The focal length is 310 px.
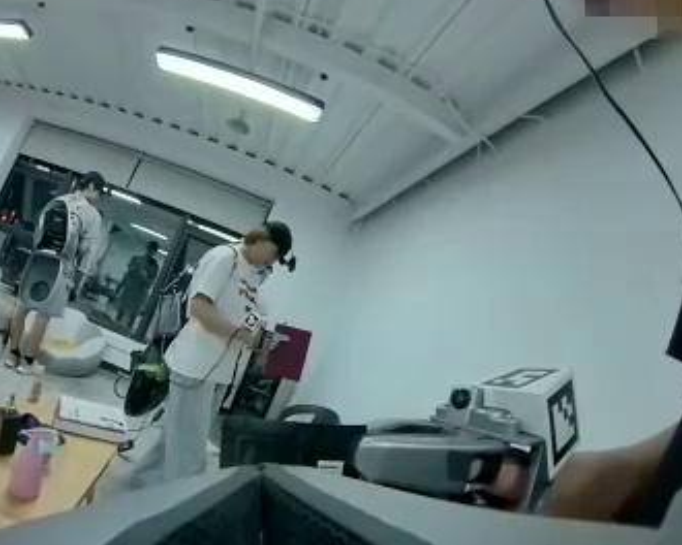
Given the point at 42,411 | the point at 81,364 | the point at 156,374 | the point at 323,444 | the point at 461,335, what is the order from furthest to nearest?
the point at 81,364 → the point at 461,335 → the point at 156,374 → the point at 42,411 → the point at 323,444

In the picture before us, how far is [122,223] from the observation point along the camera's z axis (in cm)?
309.7

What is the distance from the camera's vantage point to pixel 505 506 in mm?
162

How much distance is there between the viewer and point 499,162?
6.647 feet

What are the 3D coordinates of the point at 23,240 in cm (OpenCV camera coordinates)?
(-374.7, -56.1, 258.2)

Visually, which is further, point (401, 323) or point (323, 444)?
point (401, 323)

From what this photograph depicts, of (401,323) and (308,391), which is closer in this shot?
(401,323)

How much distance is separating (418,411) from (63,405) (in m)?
1.892

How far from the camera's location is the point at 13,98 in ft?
7.948

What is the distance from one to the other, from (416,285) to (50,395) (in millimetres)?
2890

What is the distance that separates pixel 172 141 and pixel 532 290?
3.682m

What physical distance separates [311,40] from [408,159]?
1314 mm

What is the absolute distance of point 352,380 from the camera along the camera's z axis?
104.15 inches

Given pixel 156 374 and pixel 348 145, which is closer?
pixel 156 374

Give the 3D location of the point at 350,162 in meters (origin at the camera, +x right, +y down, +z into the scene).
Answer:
(0.113, -1.081, 3.088)

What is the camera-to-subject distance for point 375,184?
10.972 ft

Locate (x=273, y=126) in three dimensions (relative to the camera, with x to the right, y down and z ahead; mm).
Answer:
(-581, -1398, 2845)

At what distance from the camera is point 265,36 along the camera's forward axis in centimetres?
169.3

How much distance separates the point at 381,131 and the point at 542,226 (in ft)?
4.819

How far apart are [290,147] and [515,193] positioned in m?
2.147

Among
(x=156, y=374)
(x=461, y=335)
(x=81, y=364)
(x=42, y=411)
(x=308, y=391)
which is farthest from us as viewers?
(x=308, y=391)

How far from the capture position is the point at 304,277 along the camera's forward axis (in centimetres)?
361.9

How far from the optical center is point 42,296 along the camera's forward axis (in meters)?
1.581
